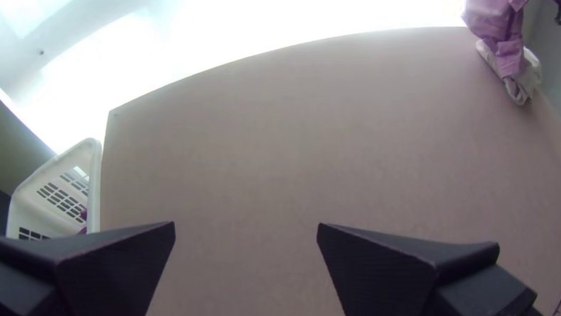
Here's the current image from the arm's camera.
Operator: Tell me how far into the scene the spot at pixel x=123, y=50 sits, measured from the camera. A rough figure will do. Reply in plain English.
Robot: That's 477 mm.
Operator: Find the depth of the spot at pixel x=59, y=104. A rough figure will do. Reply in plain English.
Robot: 481 mm or so.
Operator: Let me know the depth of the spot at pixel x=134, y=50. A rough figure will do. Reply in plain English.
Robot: Somewhere near 491 mm.
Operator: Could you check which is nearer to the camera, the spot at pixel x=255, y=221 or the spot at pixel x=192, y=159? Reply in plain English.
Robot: That would be the spot at pixel x=255, y=221.
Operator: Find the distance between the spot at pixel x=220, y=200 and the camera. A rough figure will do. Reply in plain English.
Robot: It's roughly 310 mm from the lens.
